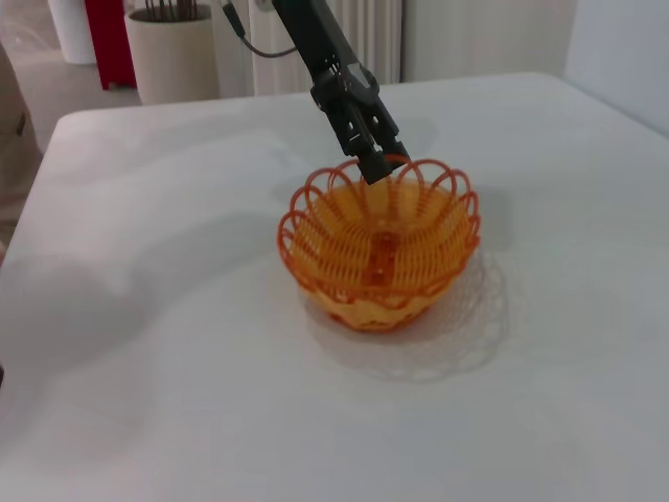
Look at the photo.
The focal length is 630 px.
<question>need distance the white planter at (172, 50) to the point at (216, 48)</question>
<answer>20.2 cm</answer>
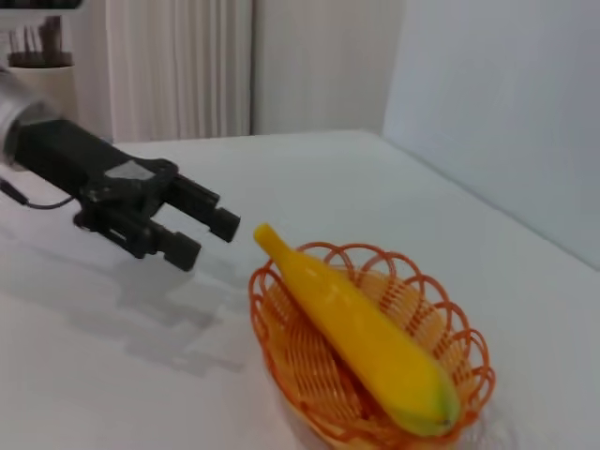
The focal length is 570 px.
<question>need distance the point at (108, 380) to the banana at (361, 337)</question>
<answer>14.8 cm</answer>
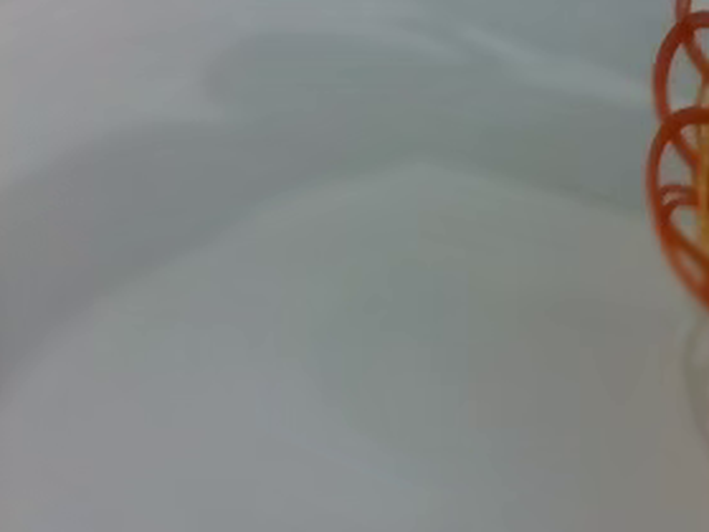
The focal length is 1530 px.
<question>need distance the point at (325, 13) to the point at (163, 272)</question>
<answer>16.1 cm</answer>
